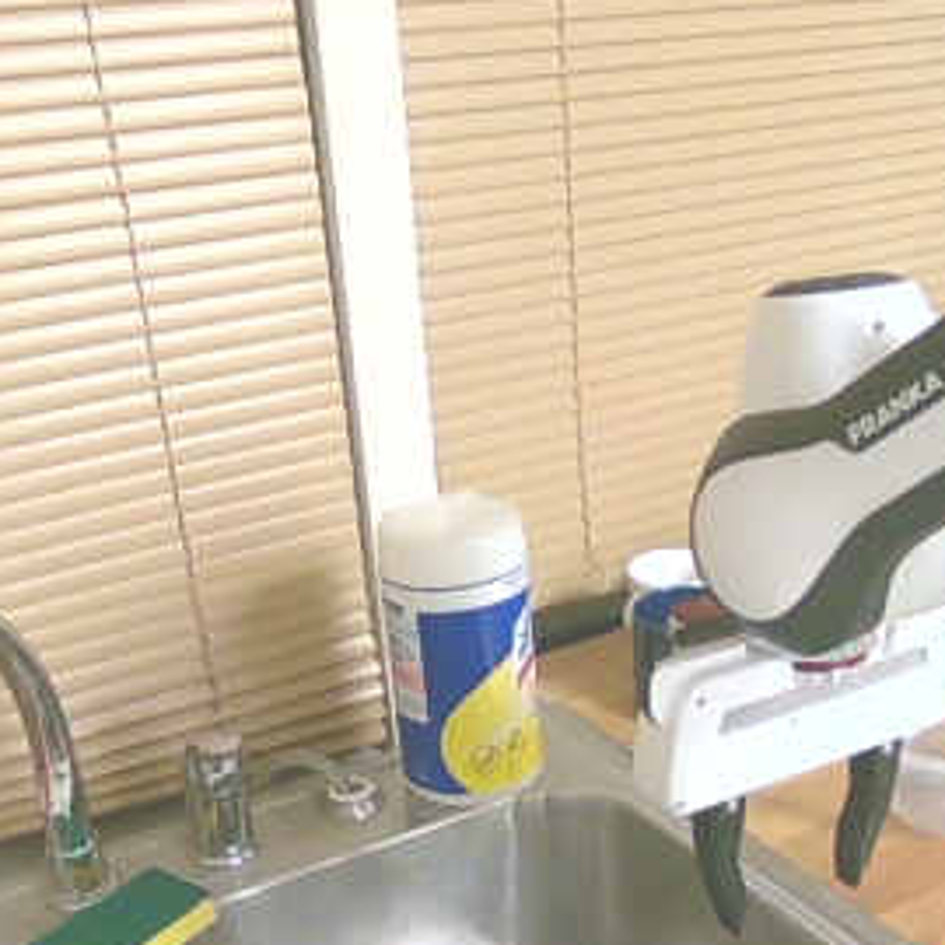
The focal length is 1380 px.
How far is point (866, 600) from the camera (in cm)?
52.9
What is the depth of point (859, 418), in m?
0.50
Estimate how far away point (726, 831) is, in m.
0.73
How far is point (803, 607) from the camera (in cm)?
53.8
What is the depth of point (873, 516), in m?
0.51
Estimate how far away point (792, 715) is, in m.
0.71
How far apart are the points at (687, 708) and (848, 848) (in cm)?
18.7
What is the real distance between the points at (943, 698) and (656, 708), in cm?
18.4
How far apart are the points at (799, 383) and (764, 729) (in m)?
0.18
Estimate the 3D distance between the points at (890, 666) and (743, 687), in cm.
10.1
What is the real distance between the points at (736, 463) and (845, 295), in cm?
12.4
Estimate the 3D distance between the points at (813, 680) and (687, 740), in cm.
8.1
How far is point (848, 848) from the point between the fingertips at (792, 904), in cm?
4.7
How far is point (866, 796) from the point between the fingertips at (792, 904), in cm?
7.6
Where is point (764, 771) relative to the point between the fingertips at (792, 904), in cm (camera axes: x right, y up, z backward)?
-3.0, 8.5, 7.4
